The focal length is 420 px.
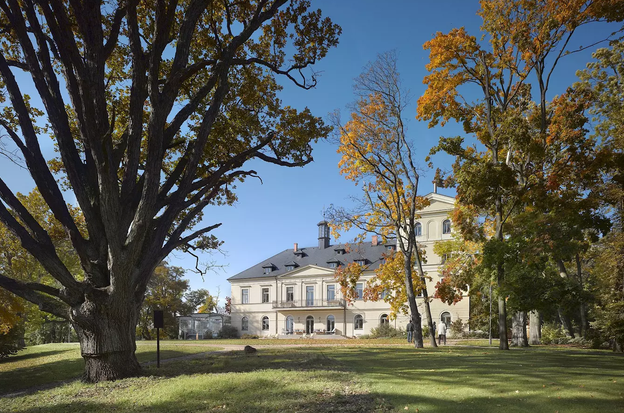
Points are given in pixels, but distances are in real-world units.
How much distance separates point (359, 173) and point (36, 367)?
16.4 m

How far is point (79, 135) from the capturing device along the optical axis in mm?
13050

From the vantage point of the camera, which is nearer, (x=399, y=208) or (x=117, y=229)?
(x=117, y=229)

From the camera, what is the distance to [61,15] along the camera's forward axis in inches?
372

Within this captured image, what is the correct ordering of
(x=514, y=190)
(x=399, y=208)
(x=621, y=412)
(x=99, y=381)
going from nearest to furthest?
(x=621, y=412) < (x=99, y=381) < (x=514, y=190) < (x=399, y=208)

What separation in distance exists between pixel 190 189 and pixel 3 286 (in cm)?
485

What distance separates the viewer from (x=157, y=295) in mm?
43584

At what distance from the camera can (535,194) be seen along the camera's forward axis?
14527mm

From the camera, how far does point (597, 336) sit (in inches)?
799

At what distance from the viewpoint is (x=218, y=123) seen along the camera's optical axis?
1342cm

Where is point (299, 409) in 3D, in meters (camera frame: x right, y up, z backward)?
(-0.19, -2.99, -6.18)

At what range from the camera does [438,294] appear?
1959 centimetres

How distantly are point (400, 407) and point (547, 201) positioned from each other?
36.3 feet

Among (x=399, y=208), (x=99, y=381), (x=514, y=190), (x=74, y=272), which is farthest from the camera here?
(x=74, y=272)

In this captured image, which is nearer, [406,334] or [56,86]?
[56,86]

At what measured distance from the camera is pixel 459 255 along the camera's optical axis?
823 inches

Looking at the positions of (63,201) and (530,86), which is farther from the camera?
(530,86)

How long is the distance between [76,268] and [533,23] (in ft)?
98.9

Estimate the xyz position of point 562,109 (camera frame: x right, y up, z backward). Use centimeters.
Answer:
(941, 364, -1575)

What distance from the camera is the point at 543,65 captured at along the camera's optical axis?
15969 mm

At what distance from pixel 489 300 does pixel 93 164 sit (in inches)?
1067

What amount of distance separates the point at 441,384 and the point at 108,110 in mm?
12303

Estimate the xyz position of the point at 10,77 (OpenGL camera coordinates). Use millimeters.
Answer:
(-7114, 3048, -9823)
